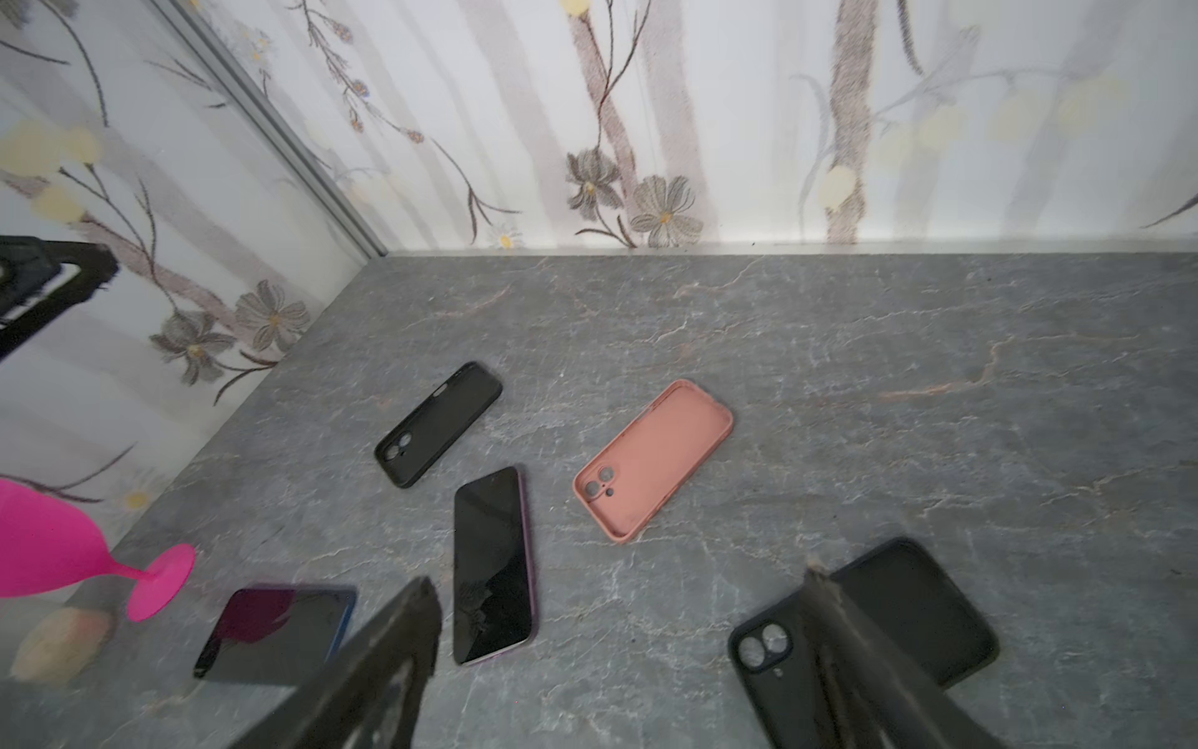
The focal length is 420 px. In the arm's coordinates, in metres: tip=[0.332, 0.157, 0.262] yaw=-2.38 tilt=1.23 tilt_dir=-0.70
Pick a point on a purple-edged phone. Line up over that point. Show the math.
Purple-edged phone: at (493, 565)
Spot straight below the gripper: (726, 715)
Error right in the picture ≈ -0.179 m
Error up in the picture ≈ 0.099 m
Picture right, in the arm's axes = (cos(yaw), sin(yaw)) = (cos(-2.38), sin(-2.38)) = (-0.724, -0.690)
Picture up, in the arm's axes = (-sin(yaw), cos(yaw)) = (0.690, -0.724)
Move = error right * picture right + error up * picture up = -0.179 * (-0.724, -0.690) + 0.099 * (0.690, -0.724) = (0.198, 0.052) m
New position = tip + move = (0.332, 0.157) + (0.198, 0.052) = (0.530, 0.209) m
Length of the move = sqrt(0.198^2 + 0.052^2) = 0.205 m
Lined up already (within 0.02 m)? 0.205 >= 0.02, so no
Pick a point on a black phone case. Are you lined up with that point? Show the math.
Black phone case: at (443, 417)
Spot straight below the gripper: (726, 715)
Error right in the picture ≈ -0.276 m
Error up in the picture ≈ 0.264 m
Picture right, in the arm's axes = (cos(yaw), sin(yaw)) = (cos(-2.38), sin(-2.38)) = (-0.724, -0.690)
Picture up, in the arm's axes = (-sin(yaw), cos(yaw)) = (0.690, -0.724)
Move = error right * picture right + error up * picture up = -0.276 * (-0.724, -0.690) + 0.264 * (0.690, -0.724) = (0.382, -0.001) m
New position = tip + move = (0.332, 0.157) + (0.382, -0.001) = (0.714, 0.156) m
Length of the move = sqrt(0.382^2 + (-0.001)^2) = 0.382 m
Lined up (within 0.02 m)? 0.382 >= 0.02, so no
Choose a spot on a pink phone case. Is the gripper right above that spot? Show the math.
Pink phone case: at (663, 445)
Spot straight below the gripper: (726, 715)
Error right in the picture ≈ -0.022 m
Error up in the picture ≈ 0.184 m
Picture right, in the arm's axes = (cos(yaw), sin(yaw)) = (cos(-2.38), sin(-2.38)) = (-0.724, -0.690)
Picture up, in the arm's axes = (-sin(yaw), cos(yaw)) = (0.690, -0.724)
Move = error right * picture right + error up * picture up = -0.022 * (-0.724, -0.690) + 0.184 * (0.690, -0.724) = (0.143, -0.118) m
New position = tip + move = (0.332, 0.157) + (0.143, -0.118) = (0.475, 0.039) m
Length of the move = sqrt(0.143^2 + (-0.118)^2) = 0.185 m
Lined up (within 0.02 m)? 0.185 >= 0.02, so no
